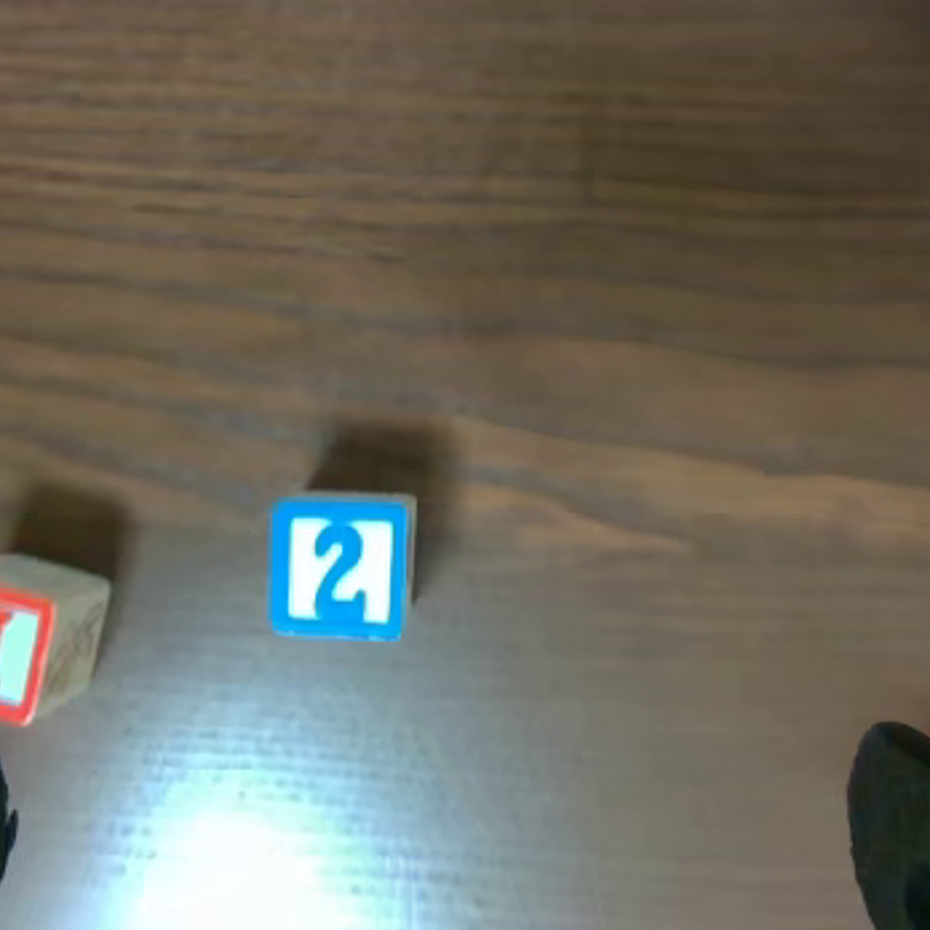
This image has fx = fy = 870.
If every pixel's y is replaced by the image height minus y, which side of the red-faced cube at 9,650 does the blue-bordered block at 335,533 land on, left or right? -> Right.
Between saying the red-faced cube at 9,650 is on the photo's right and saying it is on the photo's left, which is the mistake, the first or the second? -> The first.
